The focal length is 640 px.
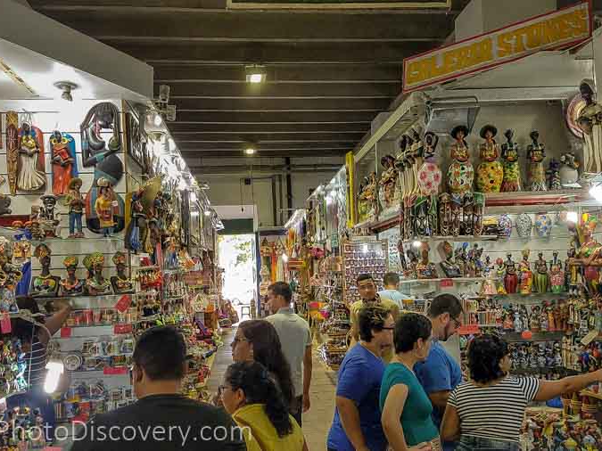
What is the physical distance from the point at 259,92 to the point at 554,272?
19.9 feet

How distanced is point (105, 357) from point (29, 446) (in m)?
1.26

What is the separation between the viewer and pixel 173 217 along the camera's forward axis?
23.7ft

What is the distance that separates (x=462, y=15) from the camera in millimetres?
7363

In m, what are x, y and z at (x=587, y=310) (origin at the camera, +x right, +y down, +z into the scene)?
(2.05, 0.61, 4.49)

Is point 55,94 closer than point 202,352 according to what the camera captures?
Yes

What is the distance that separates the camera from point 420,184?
5.38m

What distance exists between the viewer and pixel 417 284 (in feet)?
18.2

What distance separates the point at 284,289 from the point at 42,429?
2012mm

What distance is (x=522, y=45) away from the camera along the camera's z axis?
15.8 feet

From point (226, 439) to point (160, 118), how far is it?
4248 mm

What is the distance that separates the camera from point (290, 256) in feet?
57.2

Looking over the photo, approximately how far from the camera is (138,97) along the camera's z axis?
5098 millimetres

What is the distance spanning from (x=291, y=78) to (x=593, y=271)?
20.3ft

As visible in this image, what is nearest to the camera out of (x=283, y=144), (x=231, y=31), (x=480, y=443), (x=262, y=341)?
(x=480, y=443)

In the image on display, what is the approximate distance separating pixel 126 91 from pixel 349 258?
513 centimetres

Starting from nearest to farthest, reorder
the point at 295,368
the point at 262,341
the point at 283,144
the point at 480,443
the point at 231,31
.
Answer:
1. the point at 480,443
2. the point at 262,341
3. the point at 295,368
4. the point at 231,31
5. the point at 283,144

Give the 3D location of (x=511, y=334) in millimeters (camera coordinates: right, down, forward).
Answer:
(2033, 1055, 6088)

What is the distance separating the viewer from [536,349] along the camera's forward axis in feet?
19.6

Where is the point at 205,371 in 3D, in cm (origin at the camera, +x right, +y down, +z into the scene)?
(-127, 194, 850)

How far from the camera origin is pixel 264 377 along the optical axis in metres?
2.47

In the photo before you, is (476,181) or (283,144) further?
(283,144)
